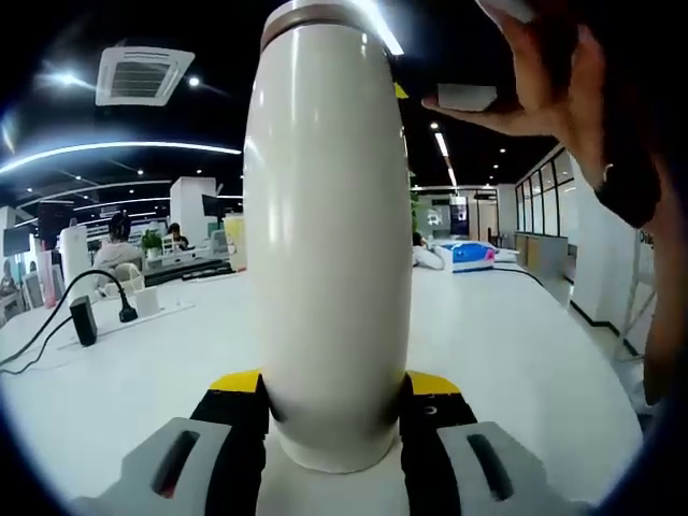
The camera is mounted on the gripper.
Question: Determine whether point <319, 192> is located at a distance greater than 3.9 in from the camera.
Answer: no

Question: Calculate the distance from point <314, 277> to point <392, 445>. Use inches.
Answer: about 4.2 in

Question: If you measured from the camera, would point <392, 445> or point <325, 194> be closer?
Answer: point <325, 194>

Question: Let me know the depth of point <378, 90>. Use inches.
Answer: about 2.4 in

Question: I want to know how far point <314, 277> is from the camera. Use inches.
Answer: about 2.6 in

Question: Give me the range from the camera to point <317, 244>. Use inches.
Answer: about 2.5 in

